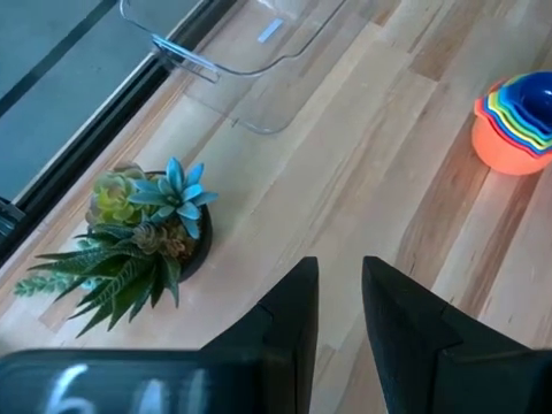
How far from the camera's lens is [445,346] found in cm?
5.7

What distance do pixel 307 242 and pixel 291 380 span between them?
0.300m

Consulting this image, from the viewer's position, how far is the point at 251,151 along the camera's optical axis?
397 mm

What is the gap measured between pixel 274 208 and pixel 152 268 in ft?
0.449

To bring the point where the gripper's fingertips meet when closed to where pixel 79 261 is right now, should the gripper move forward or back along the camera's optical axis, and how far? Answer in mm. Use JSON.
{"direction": "forward", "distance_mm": 151}

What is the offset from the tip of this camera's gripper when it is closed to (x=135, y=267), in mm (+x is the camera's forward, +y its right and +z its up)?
(156, -116, -21)

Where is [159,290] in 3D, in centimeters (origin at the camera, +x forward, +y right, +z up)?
(27.3, -8.3, -6.0)

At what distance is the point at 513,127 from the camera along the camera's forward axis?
29.2 cm

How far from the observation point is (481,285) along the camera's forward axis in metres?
0.311

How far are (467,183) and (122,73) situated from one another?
1655 mm

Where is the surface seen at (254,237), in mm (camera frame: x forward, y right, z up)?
(360, -20, -29)

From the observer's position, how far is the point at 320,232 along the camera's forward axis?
0.352 m

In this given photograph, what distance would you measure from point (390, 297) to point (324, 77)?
0.381m

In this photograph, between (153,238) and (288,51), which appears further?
(288,51)

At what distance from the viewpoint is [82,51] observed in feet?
5.747

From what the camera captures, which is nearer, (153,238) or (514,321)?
(153,238)

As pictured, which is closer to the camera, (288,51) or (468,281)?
(468,281)

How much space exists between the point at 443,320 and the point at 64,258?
0.267 meters

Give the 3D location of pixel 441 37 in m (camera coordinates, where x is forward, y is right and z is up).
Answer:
(0.417, 0.192, 0.198)

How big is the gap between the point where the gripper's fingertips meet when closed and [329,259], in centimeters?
23.7

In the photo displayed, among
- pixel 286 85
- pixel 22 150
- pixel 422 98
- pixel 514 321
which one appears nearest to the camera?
pixel 514 321

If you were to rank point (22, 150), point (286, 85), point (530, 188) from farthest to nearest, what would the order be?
point (22, 150) > point (286, 85) > point (530, 188)

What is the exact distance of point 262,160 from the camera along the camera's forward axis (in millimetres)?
390

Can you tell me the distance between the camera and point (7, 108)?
1681mm

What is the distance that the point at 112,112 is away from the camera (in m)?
0.421

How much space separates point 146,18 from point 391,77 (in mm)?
270

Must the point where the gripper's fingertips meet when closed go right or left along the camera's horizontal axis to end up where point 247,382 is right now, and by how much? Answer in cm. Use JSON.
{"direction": "left", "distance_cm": 2.3}
